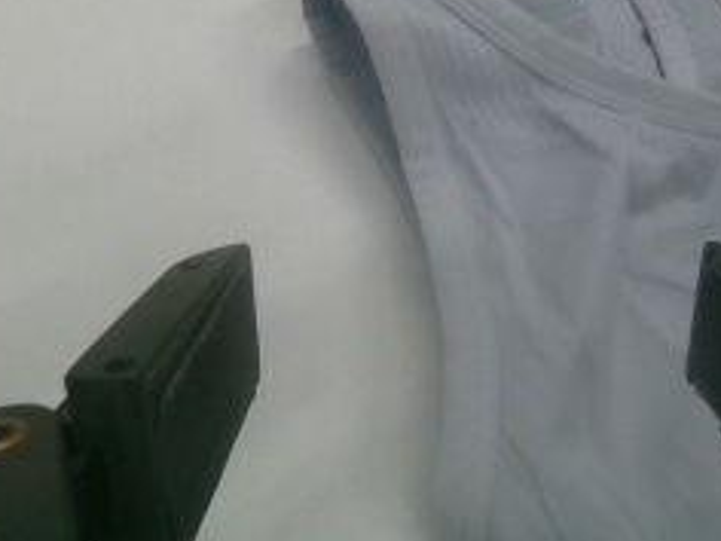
- Is distance camera to the spot at pixel x=609, y=359 smaller than 44 cm? Return JSON.
- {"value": true}
- What distance separates the spot at pixel x=157, y=71 from the camera in centimeters? Return JSON.
- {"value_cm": 22.6}
- Between the spot at pixel x=368, y=197 and the spot at pixel x=44, y=304, which is at greater depth? Return JSON.
- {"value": "spot at pixel x=368, y=197"}
